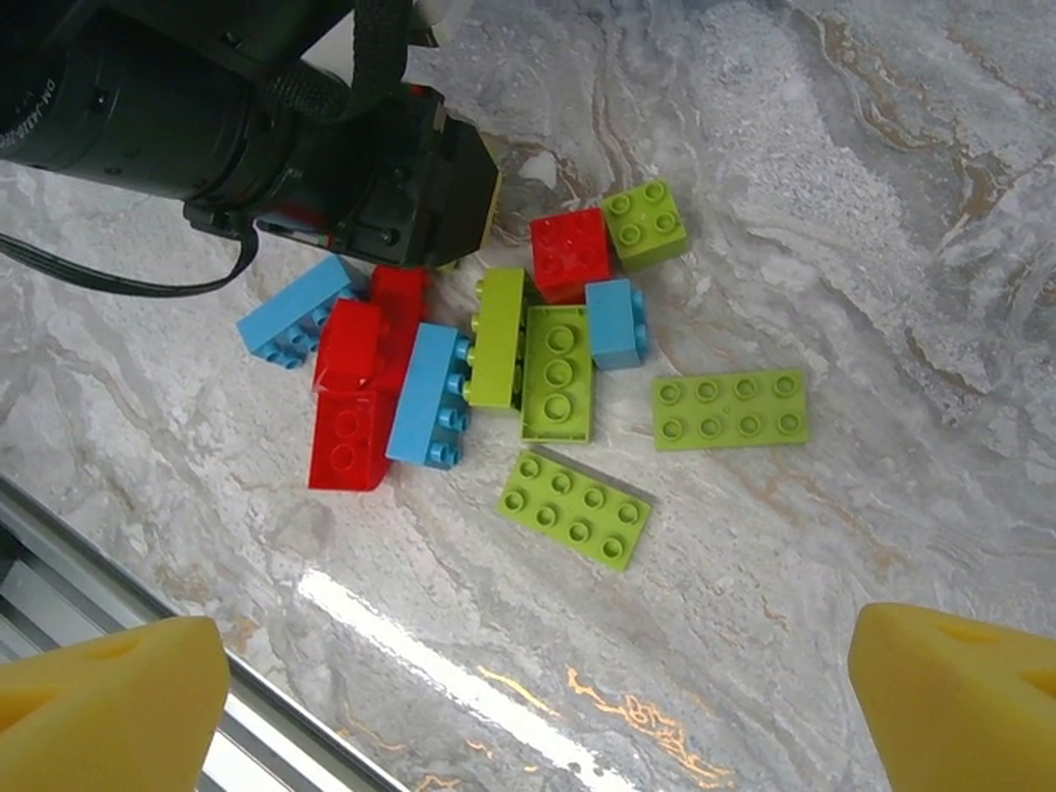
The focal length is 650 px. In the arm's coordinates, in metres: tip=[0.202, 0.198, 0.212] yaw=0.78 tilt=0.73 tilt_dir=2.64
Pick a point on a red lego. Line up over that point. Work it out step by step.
Red lego: pixel (570, 243)
Spot straight below the gripper: (652, 585)
Gap right in the picture ≈ -0.022 m
Gap up in the picture ≈ 0.144 m
Picture right, in the arm's axes = (cos(yaw), sin(yaw)) = (cos(0.78), sin(0.78)) = (0.711, 0.703)
Picture up, in the arm's axes = (-sin(yaw), cos(yaw)) = (-0.703, 0.711)
Move = gap right × picture right + gap up × picture up = -0.022 × (0.711, 0.703) + 0.144 × (-0.703, 0.711) = (-0.117, 0.087) m
New position = tip + move = (0.202, 0.198) + (-0.117, 0.087) = (0.085, 0.285) m
Distance to move = √((-0.117)² + 0.087²) = 0.146 m
Lined up before the move (within 0.02 m)? 0.146 ≥ 0.02, so no
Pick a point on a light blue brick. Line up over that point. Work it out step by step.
Light blue brick: pixel (281, 330)
Spot straight below the gripper: (652, 585)
Gap right in the picture ≈ -0.168 m
Gap up in the picture ≈ 0.123 m
Picture right, in the arm's axes = (cos(yaw), sin(yaw)) = (cos(0.78), sin(0.78)) = (0.711, 0.703)
Picture up, in the arm's axes = (-sin(yaw), cos(yaw)) = (-0.703, 0.711)
Move = gap right × picture right + gap up × picture up = -0.168 × (0.711, 0.703) + 0.123 × (-0.703, 0.711) = (-0.206, -0.031) m
New position = tip + move = (0.202, 0.198) + (-0.206, -0.031) = (-0.004, 0.167) m
Distance to move = √((-0.206)² + (-0.031)²) = 0.208 m
Lined up before the move (within 0.02 m)? 0.208 ≥ 0.02, so no
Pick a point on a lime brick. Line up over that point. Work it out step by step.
Lime brick: pixel (749, 408)
Spot straight below the gripper: (652, 585)
Gap right in the picture ≈ 0.047 m
Gap up in the picture ≈ 0.072 m
Picture right, in the arm's axes = (cos(yaw), sin(yaw)) = (cos(0.78), sin(0.78)) = (0.711, 0.703)
Picture up, in the arm's axes = (-sin(yaw), cos(yaw)) = (-0.703, 0.711)
Move = gap right × picture right + gap up × picture up = 0.047 × (0.711, 0.703) + 0.072 × (-0.703, 0.711) = (-0.017, 0.084) m
New position = tip + move = (0.202, 0.198) + (-0.017, 0.084) = (0.185, 0.282) m
Distance to move = √((-0.017)² + 0.084²) = 0.086 m
Lined up before the move (within 0.02 m)? 0.086 ≥ 0.02, so no
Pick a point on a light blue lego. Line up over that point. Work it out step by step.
Light blue lego: pixel (431, 421)
Spot straight below the gripper: (652, 585)
Gap right in the picture ≈ -0.089 m
Gap up in the picture ≈ 0.072 m
Picture right, in the arm's axes = (cos(yaw), sin(yaw)) = (cos(0.78), sin(0.78)) = (0.711, 0.703)
Picture up, in the arm's axes = (-sin(yaw), cos(yaw)) = (-0.703, 0.711)
Move = gap right × picture right + gap up × picture up = -0.089 × (0.711, 0.703) + 0.072 × (-0.703, 0.711) = (-0.114, -0.011) m
New position = tip + move = (0.202, 0.198) + (-0.114, -0.011) = (0.088, 0.187) m
Distance to move = √((-0.114)² + (-0.011)²) = 0.115 m
Lined up before the move (within 0.02 m)? 0.115 ≥ 0.02, so no
